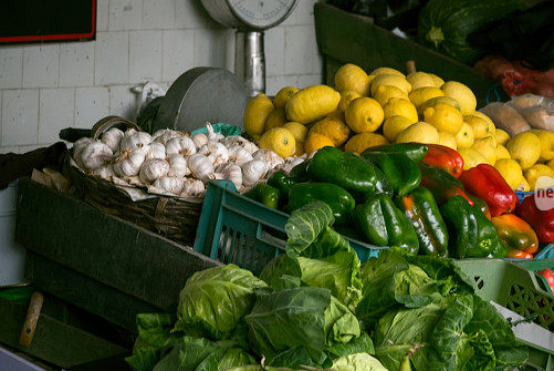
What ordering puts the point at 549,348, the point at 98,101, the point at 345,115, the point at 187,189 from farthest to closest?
the point at 98,101
the point at 345,115
the point at 187,189
the point at 549,348

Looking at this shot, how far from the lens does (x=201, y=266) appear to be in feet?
9.63

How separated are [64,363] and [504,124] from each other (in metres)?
2.42

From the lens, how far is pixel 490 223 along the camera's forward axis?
10.4 ft

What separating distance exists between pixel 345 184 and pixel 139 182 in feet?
2.51

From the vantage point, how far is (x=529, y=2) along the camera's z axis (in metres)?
7.17

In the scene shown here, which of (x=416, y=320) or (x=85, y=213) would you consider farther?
(x=85, y=213)

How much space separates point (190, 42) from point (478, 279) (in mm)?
3120

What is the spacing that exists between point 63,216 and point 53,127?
5.39 feet

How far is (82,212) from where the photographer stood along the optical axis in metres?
3.39

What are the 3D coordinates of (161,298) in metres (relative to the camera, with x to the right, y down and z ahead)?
(-0.38, 0.37, 3.09)

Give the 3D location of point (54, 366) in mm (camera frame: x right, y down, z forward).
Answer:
(-892, 726, 3803)

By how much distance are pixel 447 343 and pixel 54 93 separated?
3403 mm

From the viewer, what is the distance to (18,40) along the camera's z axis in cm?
473

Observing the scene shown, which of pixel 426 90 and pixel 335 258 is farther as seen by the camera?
pixel 426 90

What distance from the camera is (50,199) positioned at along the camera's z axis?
11.6ft

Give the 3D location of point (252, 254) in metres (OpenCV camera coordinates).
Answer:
(-0.08, 0.21, 2.92)

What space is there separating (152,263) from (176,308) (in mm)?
233

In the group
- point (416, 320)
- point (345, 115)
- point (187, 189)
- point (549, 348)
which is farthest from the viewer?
point (345, 115)

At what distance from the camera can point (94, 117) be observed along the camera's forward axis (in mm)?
5172

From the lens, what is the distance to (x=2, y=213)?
3.75 m

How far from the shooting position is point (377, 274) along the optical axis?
2.45m
